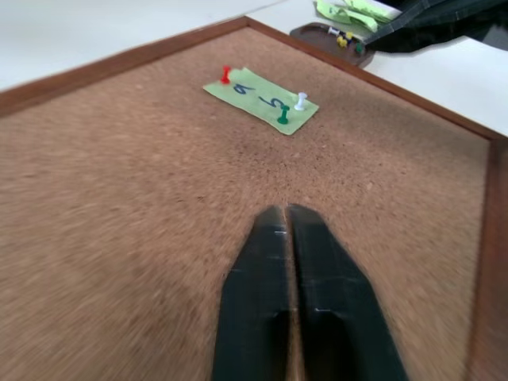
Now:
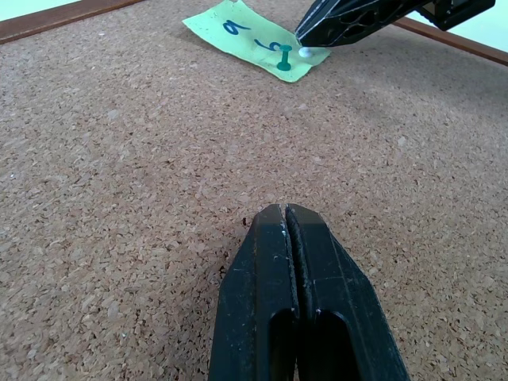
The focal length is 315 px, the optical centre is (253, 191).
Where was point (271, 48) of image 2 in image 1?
[272, 103]
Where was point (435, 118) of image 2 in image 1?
[396, 168]
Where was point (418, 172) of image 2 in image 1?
[379, 211]
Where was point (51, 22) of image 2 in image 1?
[99, 75]
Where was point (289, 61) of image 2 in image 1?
[286, 116]
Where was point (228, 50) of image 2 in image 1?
[239, 105]
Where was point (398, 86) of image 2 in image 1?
[370, 140]
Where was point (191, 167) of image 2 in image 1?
[217, 202]
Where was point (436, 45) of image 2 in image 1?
[401, 104]
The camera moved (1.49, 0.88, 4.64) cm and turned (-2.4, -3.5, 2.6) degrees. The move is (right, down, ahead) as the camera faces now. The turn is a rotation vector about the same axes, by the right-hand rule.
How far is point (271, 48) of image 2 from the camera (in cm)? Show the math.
In image 1: (272, 103)
Lens distortion: small
Without the rotation = (272, 103) rotated by (2.4, 3.5, -2.6) degrees = (287, 87)
Shift in y = 87 - 48 = 39 px
Pixels from centre = 87 - 191 = -104 px
Depth = (focal length * move down - pixels from centre * move ahead) / shift = (315 * 0.88 - (-104) * 4.64) / 39 = (277.2 - (-482.56)) / 39 = 759.76 / 39 = 19.5 cm
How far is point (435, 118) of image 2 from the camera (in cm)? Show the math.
In image 1: (396, 168)
Lens distortion: small
Without the rotation = (396, 168) rotated by (2.4, 3.5, -2.6) degrees = (419, 147)
Shift in y = 147 - 118 = 29 px
Pixels from centre = 147 - 191 = -44 px
Depth = (focal length * move down - pixels from centre * move ahead) / shift = (315 * 0.88 - (-44) * 4.64) / 29 = (277.2 - (-204.16)) / 29 = 481.36 / 29 = 16.6 cm
